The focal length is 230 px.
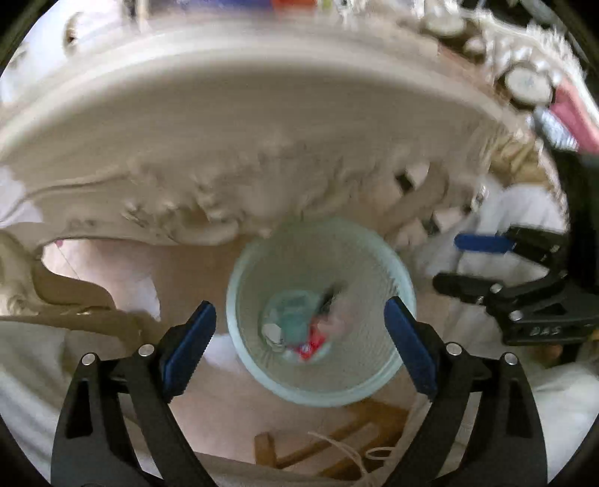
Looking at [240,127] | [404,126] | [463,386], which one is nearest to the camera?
[463,386]

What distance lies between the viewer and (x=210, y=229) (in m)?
0.204

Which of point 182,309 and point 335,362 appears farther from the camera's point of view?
point 182,309

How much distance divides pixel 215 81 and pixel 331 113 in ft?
0.245

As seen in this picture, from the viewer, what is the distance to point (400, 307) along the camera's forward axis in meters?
0.096

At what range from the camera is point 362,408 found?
0.400 metres

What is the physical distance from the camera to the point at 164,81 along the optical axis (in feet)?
0.193

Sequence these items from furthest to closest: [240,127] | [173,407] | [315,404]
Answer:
[173,407]
[315,404]
[240,127]

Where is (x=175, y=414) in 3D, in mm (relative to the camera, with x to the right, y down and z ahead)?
(-266, 366, 337)

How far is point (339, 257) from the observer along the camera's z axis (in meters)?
0.366

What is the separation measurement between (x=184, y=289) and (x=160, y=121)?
451 mm

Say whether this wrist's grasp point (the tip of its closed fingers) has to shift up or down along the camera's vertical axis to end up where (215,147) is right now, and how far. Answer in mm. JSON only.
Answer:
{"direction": "up", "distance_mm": 93}

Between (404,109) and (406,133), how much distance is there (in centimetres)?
5.6

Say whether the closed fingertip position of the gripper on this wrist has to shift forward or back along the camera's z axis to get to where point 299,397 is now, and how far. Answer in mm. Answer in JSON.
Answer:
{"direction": "forward", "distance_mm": 83}

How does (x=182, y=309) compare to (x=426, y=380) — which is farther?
(x=182, y=309)

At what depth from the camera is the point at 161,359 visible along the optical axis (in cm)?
6.4

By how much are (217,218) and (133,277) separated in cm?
40.9

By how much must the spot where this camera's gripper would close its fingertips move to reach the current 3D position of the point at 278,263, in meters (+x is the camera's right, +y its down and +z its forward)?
(-0.031, -0.005, 0.210)

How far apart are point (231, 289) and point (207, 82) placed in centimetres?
22.2

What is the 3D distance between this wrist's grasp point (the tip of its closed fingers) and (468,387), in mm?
100

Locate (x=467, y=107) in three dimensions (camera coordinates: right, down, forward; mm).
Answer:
(158, -128, 144)

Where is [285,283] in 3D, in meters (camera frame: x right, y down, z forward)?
(-0.023, 0.063, 0.365)

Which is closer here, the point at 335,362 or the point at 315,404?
the point at 315,404

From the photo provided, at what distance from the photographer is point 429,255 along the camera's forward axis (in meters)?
0.360

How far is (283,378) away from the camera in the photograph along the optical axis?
0.815ft

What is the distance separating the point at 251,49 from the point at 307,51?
2.4cm

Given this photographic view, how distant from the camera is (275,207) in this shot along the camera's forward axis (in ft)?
0.688
